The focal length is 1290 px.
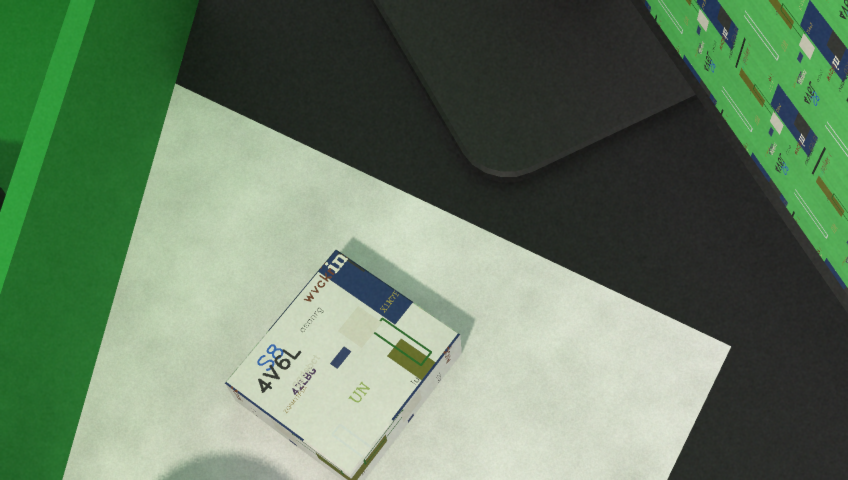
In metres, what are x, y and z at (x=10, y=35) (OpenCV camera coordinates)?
(-0.225, -0.111, 0.700)

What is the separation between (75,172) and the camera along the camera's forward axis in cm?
56.7

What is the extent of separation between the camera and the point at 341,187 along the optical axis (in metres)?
0.654

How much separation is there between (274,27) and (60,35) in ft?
0.531

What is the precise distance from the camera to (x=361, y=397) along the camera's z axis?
578mm

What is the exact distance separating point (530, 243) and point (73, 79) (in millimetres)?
231

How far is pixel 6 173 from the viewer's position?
2.180ft

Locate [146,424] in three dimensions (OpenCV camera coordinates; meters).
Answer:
(-0.131, 0.087, 0.608)

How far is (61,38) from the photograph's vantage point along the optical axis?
0.556m

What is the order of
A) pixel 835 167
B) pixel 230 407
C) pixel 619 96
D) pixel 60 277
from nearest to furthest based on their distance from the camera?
pixel 835 167, pixel 60 277, pixel 230 407, pixel 619 96

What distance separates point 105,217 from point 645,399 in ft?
0.879

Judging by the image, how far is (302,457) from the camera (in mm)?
597

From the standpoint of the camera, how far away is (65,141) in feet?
1.810

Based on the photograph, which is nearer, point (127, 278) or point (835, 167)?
point (835, 167)

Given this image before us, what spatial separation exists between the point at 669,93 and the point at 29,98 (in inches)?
13.20

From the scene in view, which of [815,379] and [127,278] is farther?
[127,278]

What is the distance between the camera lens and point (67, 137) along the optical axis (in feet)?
1.815
